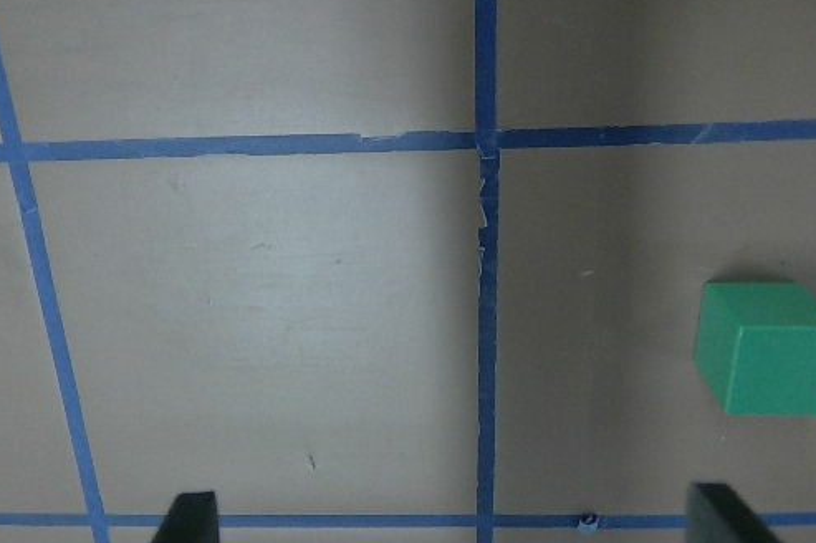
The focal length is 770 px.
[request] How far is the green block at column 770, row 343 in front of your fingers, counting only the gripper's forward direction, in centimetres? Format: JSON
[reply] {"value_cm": 19.8}
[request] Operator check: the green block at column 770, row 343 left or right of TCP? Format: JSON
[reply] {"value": "right"}
